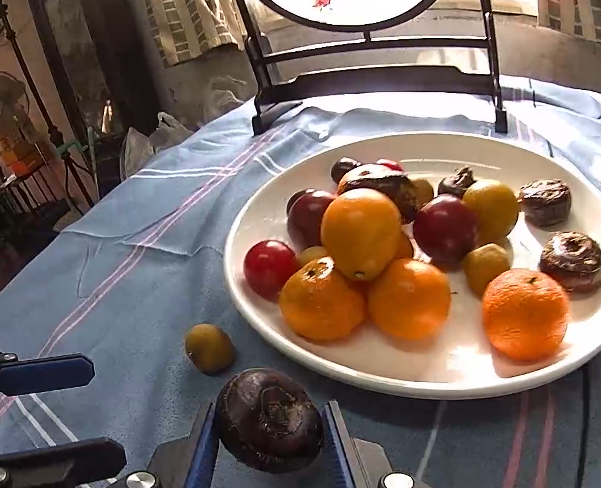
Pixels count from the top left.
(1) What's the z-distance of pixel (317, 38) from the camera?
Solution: 1.181 m
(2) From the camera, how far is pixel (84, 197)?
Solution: 2.089 m
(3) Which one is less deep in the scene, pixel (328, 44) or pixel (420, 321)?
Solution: pixel (420, 321)
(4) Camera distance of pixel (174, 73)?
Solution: 1.431 m
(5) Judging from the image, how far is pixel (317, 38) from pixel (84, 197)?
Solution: 1.738 m
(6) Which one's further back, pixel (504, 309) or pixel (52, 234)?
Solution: pixel (52, 234)
